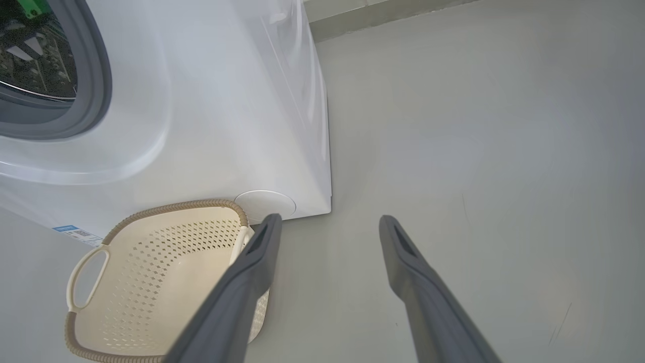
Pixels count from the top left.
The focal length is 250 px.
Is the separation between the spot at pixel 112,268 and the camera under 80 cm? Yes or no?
yes

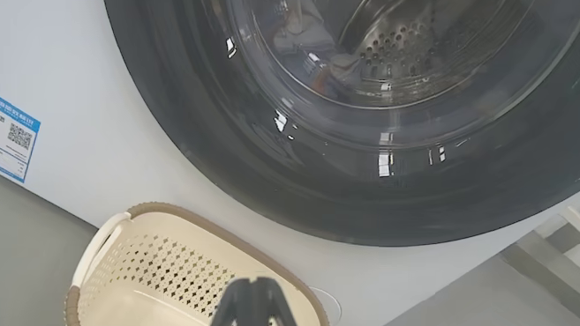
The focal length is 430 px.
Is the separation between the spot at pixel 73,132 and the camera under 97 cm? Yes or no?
yes

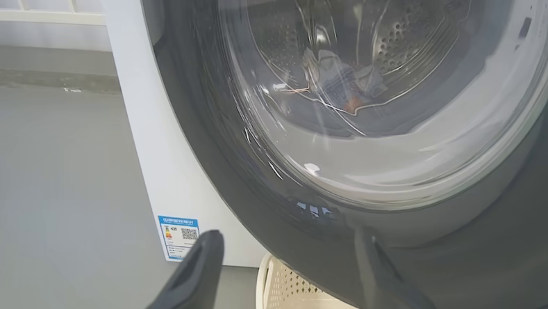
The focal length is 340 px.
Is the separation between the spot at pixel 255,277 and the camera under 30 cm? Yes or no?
no

